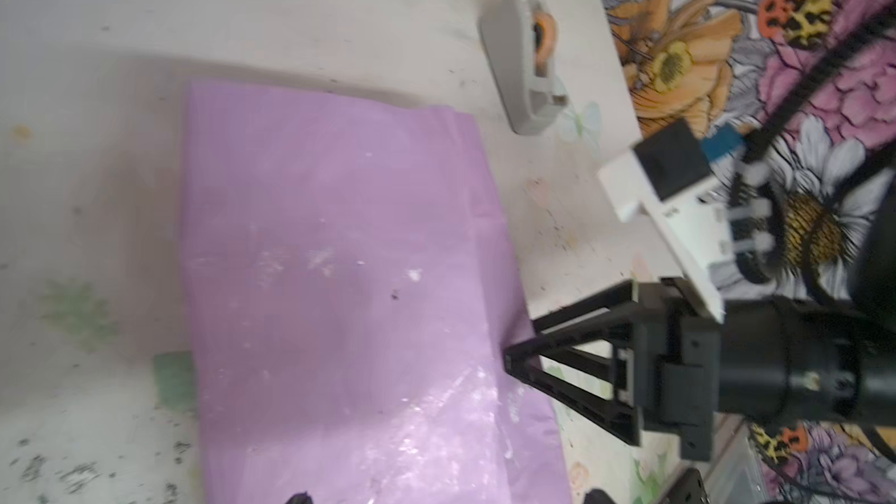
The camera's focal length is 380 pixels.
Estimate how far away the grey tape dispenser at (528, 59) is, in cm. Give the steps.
True size ≈ 6.3 cm
Edges: (491, 71), (554, 52)
Apparent size = sqrt((554 - 491)^2 + (71 - 52)^2) = 66 px
Depth = focal length * true size / apparent size = 380 * 6.3 / 66 = 36.3 cm
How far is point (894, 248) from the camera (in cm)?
14.2
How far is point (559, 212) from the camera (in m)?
0.421
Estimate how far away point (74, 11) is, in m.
0.200
